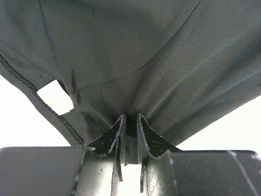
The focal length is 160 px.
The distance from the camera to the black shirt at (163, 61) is 12.4 cm.
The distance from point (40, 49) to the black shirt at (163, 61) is 10.4 cm.
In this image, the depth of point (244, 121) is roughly 15.1 cm.
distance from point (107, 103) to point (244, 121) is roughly 13.2 cm
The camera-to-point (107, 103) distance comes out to 15.0 cm.
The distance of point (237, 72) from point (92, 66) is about 11.8 cm.
